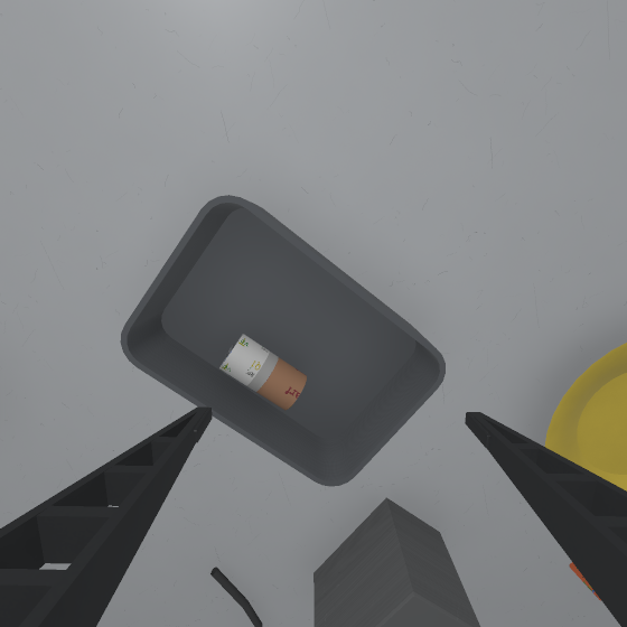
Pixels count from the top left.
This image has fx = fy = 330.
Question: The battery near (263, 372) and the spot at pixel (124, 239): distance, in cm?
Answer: about 12.0 centimeters

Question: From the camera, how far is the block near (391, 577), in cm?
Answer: about 20.8 centimeters

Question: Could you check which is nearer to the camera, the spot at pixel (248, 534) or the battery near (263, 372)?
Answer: the battery near (263, 372)

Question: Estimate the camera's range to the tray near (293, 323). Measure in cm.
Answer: about 21.9 centimeters

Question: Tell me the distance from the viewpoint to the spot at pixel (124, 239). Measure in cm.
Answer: about 20.7 centimeters

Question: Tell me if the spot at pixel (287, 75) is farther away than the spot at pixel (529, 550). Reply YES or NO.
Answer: NO

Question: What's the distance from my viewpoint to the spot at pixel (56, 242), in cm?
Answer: about 20.7 centimeters

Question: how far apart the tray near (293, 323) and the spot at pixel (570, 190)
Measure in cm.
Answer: about 18.9 centimeters

